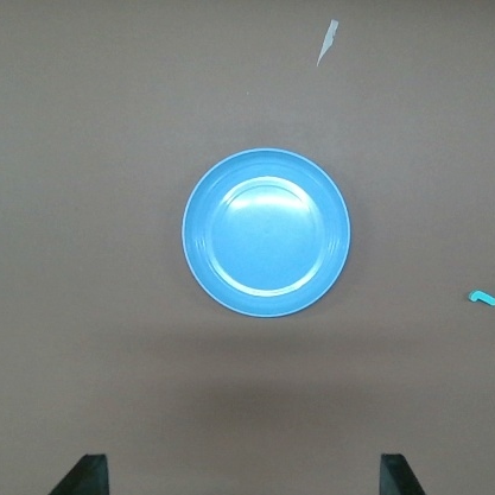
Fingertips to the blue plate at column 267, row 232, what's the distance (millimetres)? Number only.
418
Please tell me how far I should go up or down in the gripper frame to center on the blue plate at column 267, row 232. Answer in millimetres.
up by 97
